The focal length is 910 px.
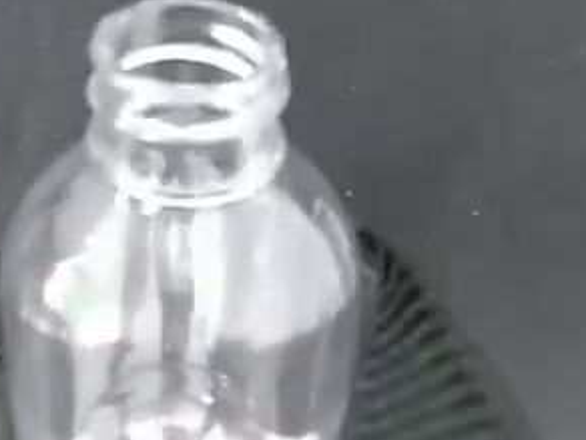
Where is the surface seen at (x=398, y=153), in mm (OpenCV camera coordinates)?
(21, -14, 187)

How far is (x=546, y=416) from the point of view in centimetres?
21.9

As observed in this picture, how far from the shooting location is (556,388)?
0.216 metres

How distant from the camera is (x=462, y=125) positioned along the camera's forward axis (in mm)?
187

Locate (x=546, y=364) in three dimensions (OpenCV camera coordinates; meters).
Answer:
(0.056, 0.032, 0.213)

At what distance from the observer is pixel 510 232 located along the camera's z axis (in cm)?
19.8

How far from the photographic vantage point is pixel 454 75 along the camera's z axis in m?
0.182

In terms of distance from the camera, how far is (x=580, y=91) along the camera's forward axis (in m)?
0.187

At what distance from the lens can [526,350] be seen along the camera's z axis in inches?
8.31

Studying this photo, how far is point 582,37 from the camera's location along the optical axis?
0.599 ft

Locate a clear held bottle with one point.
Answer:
(185,352)
